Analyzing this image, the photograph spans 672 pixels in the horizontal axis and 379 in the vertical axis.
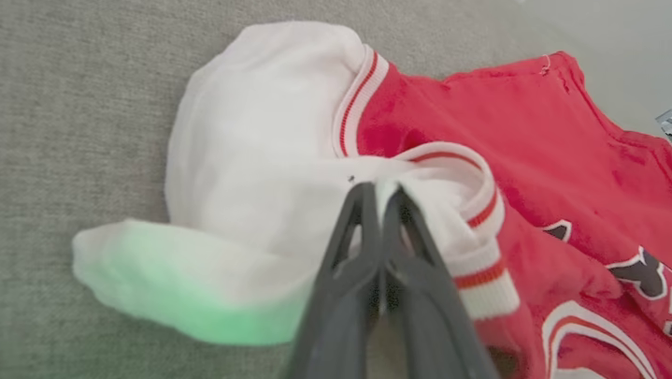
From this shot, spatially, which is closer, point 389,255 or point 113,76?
point 389,255

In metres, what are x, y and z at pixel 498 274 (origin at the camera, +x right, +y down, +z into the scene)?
(0.035, 0.018, 0.101)

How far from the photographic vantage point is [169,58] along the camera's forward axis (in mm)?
163

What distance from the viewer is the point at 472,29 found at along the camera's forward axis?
30.4 centimetres

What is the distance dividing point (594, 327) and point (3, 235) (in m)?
0.23

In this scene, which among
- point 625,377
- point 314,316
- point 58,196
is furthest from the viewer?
point 625,377

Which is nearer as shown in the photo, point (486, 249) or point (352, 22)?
point (486, 249)

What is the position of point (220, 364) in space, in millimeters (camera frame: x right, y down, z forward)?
(-31, 47, 137)

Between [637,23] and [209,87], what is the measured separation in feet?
3.67

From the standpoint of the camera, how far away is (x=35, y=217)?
0.12 m

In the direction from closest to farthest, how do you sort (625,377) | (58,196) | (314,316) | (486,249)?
(314,316), (486,249), (58,196), (625,377)

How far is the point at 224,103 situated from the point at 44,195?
51 mm

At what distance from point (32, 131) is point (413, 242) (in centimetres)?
11.0

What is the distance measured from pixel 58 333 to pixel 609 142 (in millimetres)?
340

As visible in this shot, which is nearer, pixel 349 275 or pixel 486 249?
pixel 349 275

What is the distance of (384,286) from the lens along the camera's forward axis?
3.10 inches

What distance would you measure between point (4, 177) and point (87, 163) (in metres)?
0.02

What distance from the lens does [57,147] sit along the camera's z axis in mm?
133

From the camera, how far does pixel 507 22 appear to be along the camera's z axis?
348 millimetres

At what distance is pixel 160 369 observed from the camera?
129 mm

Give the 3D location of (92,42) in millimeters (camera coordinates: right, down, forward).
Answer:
(-78, -47, 150)

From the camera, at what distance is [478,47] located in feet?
0.97

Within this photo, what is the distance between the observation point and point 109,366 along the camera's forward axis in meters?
0.12
